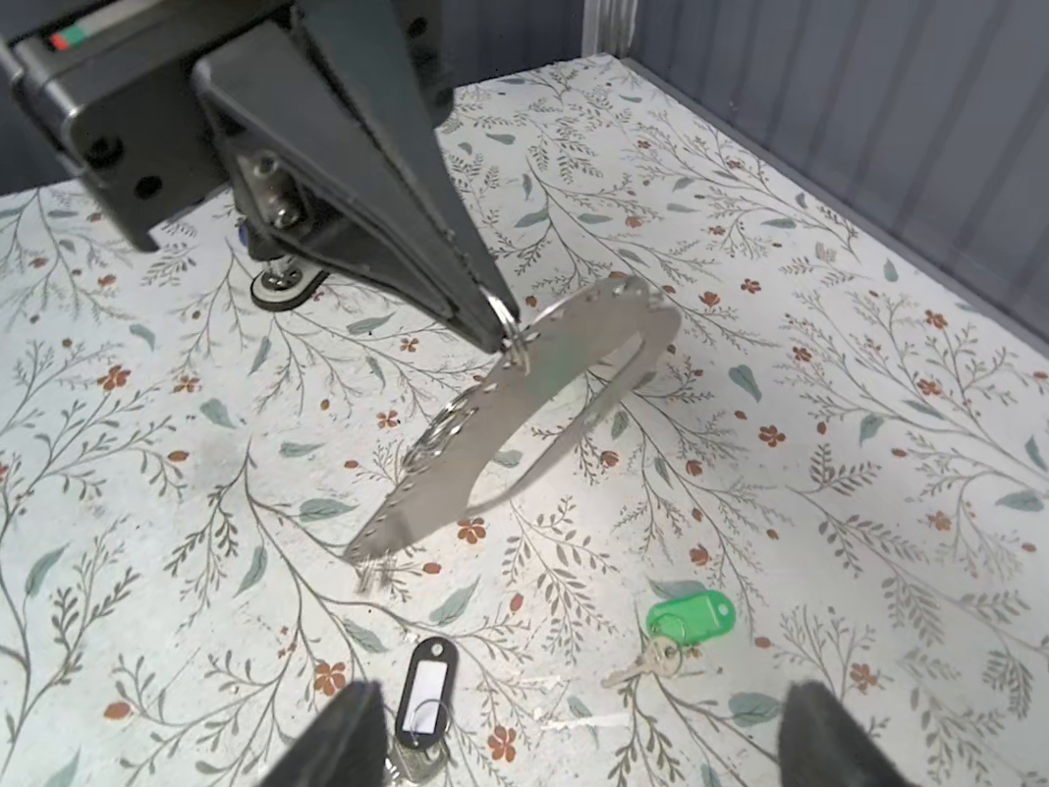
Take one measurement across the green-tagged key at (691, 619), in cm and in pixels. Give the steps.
Real span ≈ 4.9 cm
Edge pixels: (647, 631), (734, 609)
Span in pixels = √((734 - 647)² + (631 - 609)²) = 90 px
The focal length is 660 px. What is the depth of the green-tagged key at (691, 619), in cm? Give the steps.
Depth = focal length · real span / span in pixels = 660 · 4.9 / 90 = 35.9 cm
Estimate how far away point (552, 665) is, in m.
0.329
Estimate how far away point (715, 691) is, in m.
0.326
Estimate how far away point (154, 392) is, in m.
0.421
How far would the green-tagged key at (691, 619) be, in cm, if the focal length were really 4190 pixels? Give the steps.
Depth = focal length · real span / span in pixels = 4190 · 4.9 / 90 = 228.1 cm
